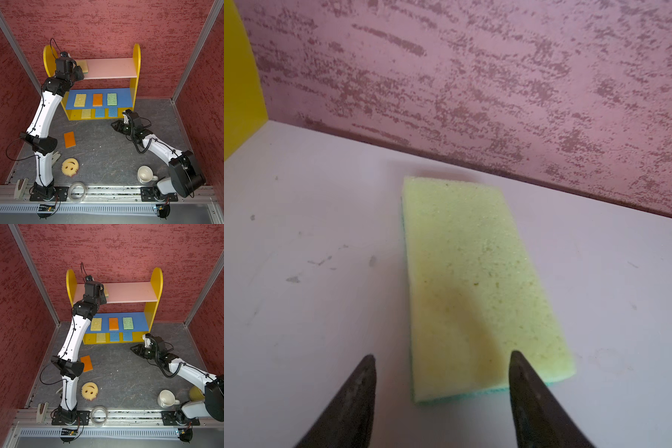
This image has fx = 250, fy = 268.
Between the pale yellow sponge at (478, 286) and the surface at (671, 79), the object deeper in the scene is the surface at (671, 79).
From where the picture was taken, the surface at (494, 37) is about 21.1 cm away.
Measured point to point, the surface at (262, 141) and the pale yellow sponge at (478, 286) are 18.2 cm apart.
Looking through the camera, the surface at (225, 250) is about 12.4 cm away.
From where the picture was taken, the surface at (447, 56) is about 22.4 cm away.
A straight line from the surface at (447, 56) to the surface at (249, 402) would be 25.1 cm long.
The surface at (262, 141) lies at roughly 18.1 cm from the camera.
